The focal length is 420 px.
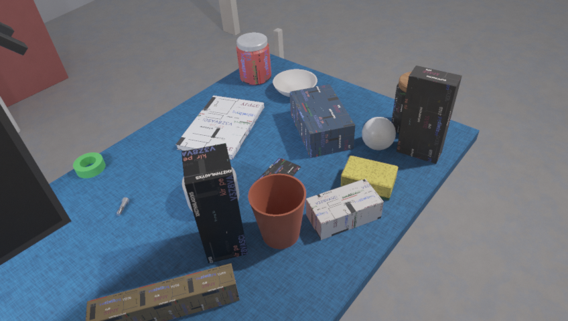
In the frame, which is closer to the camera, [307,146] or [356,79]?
[307,146]

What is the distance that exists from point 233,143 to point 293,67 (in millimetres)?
346

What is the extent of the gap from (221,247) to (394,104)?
1.517 feet

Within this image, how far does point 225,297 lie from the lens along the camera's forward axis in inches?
24.43

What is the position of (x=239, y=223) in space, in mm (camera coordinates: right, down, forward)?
(-67, 94, 640)

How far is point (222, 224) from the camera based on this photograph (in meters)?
0.633

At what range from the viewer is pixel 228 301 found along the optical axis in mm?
628

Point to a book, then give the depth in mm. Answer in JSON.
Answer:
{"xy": [222, 124], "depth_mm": 939}

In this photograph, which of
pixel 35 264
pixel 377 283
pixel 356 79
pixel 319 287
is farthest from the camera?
pixel 356 79

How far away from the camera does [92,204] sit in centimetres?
79.8

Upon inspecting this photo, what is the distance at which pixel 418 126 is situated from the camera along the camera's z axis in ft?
2.611

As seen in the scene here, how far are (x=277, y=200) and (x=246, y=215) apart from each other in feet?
0.248

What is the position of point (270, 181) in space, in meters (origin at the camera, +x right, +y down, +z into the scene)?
(-0.022, 0.034, 0.693)

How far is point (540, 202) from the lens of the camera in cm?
185.7

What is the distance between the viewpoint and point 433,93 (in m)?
0.739

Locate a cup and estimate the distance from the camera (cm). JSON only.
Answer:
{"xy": [278, 201], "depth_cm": 72.0}

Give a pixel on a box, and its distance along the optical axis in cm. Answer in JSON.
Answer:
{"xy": [427, 112], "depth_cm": 76.8}

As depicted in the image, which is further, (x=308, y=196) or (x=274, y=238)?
(x=308, y=196)

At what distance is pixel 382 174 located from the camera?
766 mm

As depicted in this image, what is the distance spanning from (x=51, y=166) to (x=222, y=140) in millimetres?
1701
